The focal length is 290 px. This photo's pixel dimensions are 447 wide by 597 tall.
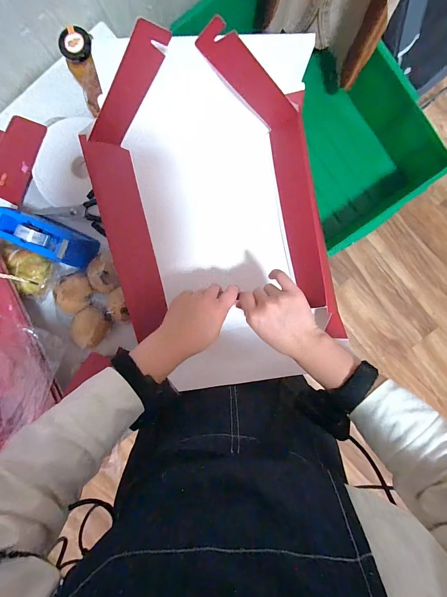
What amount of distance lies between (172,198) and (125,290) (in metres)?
0.170

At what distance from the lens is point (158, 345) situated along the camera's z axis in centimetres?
35.0

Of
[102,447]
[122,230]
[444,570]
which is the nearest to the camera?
[444,570]

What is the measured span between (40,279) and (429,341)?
1404mm

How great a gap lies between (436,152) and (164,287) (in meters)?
0.650

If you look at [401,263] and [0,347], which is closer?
[0,347]

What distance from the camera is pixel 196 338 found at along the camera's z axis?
36.9cm

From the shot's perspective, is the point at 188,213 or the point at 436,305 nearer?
the point at 188,213

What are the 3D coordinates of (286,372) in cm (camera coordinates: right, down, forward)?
(8.8, 10.4, 40.3)

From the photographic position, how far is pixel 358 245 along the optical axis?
1188mm

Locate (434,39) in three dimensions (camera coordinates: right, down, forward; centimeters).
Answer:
(62.7, -77.0, 85.7)

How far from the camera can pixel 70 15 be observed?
472 mm

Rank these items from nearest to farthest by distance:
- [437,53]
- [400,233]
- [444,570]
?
1. [444,570]
2. [437,53]
3. [400,233]

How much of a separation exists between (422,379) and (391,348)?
0.192 metres

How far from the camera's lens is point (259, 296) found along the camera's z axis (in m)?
0.378

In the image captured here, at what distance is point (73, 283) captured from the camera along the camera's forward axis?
480 mm

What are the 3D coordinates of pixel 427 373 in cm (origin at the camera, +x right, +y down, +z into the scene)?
(87.2, 32.0, 123.2)

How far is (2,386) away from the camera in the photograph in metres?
0.469

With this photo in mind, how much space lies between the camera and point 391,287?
1.206m

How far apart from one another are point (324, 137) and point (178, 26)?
1.373ft

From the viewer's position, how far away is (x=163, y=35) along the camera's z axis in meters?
0.327

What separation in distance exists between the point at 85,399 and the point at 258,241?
356 millimetres
